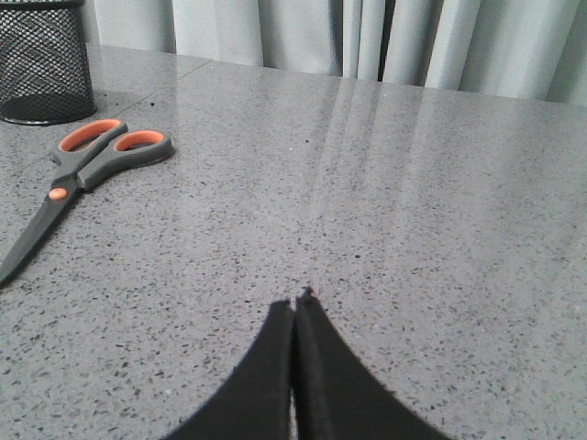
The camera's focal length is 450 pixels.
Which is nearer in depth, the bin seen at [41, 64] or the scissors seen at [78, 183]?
The scissors.
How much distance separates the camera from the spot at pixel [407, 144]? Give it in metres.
0.422 m.
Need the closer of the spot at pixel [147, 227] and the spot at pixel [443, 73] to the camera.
The spot at pixel [147, 227].
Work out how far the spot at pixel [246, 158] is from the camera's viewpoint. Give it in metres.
0.366 m.
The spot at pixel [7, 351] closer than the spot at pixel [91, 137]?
Yes.
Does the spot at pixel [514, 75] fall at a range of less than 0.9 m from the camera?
Yes.
